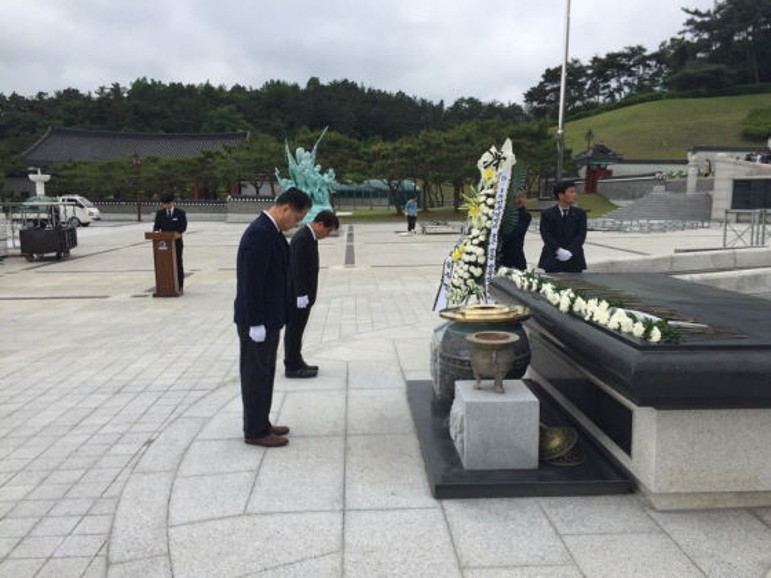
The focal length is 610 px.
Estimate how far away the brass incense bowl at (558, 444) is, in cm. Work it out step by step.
Edges: (539, 439), (577, 439)
Physical size ≈ 23.0 cm
Apparent size = 577 - 539 = 38 px
Depth = focal length · physical size / apparent size = 610 · 23.0 / 38 = 369.2 cm
